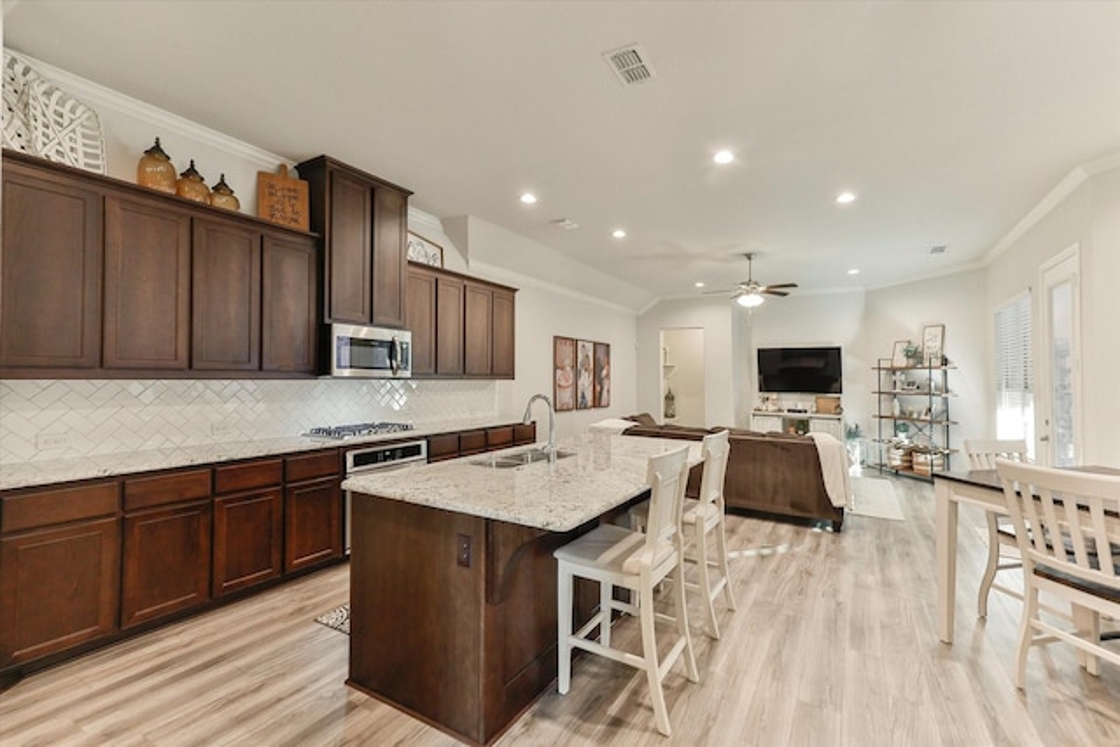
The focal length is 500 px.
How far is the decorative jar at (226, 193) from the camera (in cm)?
327.3
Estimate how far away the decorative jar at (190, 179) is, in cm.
307.8
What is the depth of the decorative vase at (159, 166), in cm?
293.9
